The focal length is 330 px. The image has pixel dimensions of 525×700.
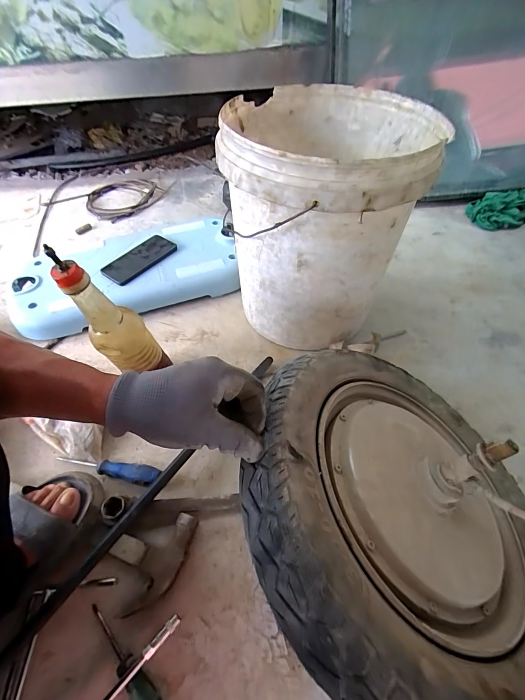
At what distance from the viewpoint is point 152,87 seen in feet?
3.000

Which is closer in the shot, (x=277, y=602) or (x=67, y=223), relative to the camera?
(x=277, y=602)

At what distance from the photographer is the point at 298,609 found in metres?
0.228

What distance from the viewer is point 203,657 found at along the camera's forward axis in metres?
0.384

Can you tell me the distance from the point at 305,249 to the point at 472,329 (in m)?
0.444

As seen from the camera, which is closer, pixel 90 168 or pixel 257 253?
pixel 257 253

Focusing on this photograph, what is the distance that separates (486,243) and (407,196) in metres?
0.634

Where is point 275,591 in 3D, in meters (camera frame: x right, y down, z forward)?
(0.009, 0.178, 0.243)

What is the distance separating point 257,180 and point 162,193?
0.787m

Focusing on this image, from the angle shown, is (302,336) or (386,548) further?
(302,336)

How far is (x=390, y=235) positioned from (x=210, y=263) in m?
0.393

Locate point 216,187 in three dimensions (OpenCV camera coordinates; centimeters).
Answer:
(-15.0, -52.5, 106.2)

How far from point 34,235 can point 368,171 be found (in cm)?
97.3

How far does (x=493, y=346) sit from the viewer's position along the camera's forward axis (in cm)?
65.7

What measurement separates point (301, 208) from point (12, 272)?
0.790m

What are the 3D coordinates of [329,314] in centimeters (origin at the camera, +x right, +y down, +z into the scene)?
(11.6, -6.1, 56.6)

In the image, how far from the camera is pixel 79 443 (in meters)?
0.515

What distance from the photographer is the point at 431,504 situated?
0.321 meters

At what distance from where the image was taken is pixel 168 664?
38.0 cm

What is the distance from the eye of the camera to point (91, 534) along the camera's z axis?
1.441 ft

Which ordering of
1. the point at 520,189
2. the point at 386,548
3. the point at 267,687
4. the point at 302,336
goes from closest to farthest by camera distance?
the point at 386,548 → the point at 267,687 → the point at 302,336 → the point at 520,189

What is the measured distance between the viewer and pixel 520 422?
556 mm

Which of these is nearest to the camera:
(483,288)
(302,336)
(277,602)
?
(277,602)
